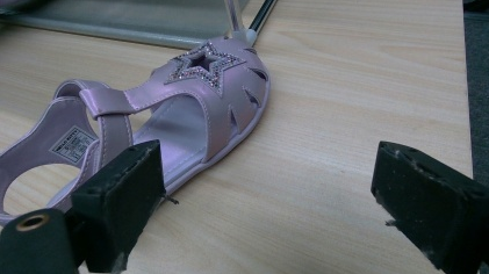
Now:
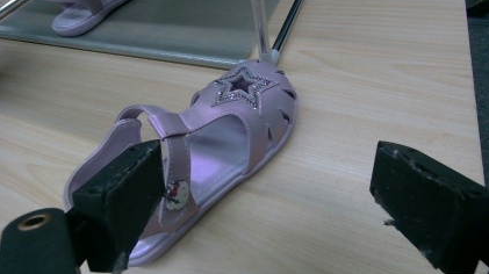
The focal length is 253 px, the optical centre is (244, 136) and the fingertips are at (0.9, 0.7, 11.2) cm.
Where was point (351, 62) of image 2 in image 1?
[334, 43]
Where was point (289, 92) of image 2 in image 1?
[259, 72]
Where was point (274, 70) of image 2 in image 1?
[243, 47]
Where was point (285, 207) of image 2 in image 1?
[248, 200]
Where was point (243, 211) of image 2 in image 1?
[201, 204]
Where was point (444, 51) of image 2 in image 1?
[436, 33]
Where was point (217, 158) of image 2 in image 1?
[176, 144]
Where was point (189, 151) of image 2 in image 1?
[131, 134]
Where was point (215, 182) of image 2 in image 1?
[170, 171]
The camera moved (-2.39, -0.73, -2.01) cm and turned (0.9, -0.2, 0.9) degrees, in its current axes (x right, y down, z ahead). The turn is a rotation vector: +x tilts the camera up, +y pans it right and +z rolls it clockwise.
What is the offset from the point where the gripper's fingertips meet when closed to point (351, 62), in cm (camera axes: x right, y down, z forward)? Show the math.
Same point in image 1: (334, 43)
Lens distortion: small
Corrected for the turn = (334, 43) rotated by (-0.9, 0.2, -0.9) degrees = (333, 46)
Parallax in x = 333 - 351 = -18 px
Pixels from centre = 333 - 244 = 89 px
Depth = (focal length * move right - pixels from centre * move ahead) / parallax = (253 * (-2.39) - 89 * (-2.01)) / (-18) = (-604.67 - (-178.89)) / (-18) = -425.78 / (-18) = 23.7 cm
Right of the camera = (x - centre x) * depth / focal length = (351 - 244) * 23.7 / 253 = 10.0 cm
Down from the camera = (y - centre y) * depth / focal length = (62 - 136) * 23.7 / 253 = -6.9 cm
Offset = (right, down, depth) - fingertips = (10.0, -6.9, 23.7) - (0.9, 0.7, 11.2) = (9.1, -7.6, 12.5) cm
Between the fingers? no
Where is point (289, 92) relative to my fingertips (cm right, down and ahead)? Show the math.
Same point in image 1: (259, 72)
Lens distortion: small
Corrected for the turn = (259, 72) rotated by (-0.9, 0.2, -0.9) degrees = (259, 76)
Parallax in x = 259 - 289 = -30 px
Pixels from centre = 259 - 244 = 15 px
Depth = (focal length * move right - pixels from centre * move ahead) / parallax = (253 * (-2.39) - 15 * (-2.01)) / (-30) = (-604.67 - (-30.15)) / (-30) = -574.52 / (-30) = 19.2 cm
Right of the camera = (x - centre x) * depth / focal length = (289 - 244) * 19.2 / 253 = 3.4 cm
Down from the camera = (y - centre y) * depth / focal length = (92 - 136) * 19.2 / 253 = -3.3 cm
Offset = (right, down, depth) - fingertips = (3.4, -3.3, 19.2) - (0.9, 0.7, 11.2) = (2.5, -4.0, 8.0) cm
Between the fingers? no
